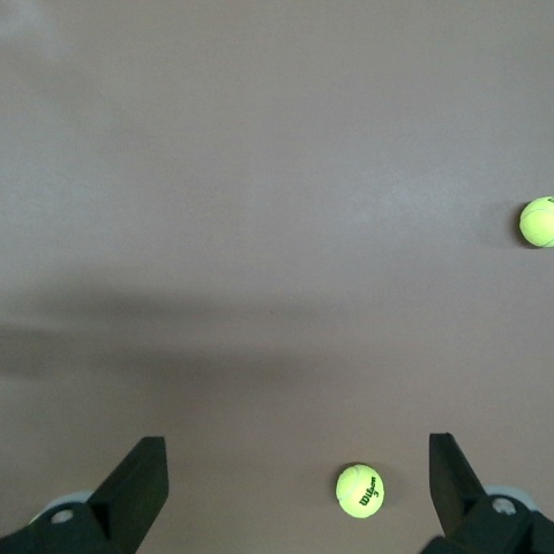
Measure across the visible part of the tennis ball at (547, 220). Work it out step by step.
Real size ~ 6.4 cm
Edges: (547, 196), (547, 246)
Size in pixels = 246 - 196 = 50 px
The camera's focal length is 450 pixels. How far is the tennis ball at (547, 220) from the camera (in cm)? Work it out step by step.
Distance = focal length * real size / size in pixels = 450 * 6.4 / 50 = 57.6 cm
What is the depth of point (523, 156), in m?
0.617
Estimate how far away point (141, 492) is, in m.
0.130
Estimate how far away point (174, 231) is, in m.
0.643
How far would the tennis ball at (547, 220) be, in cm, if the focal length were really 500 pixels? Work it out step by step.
Distance = focal length * real size / size in pixels = 500 * 6.4 / 50 = 64.0 cm
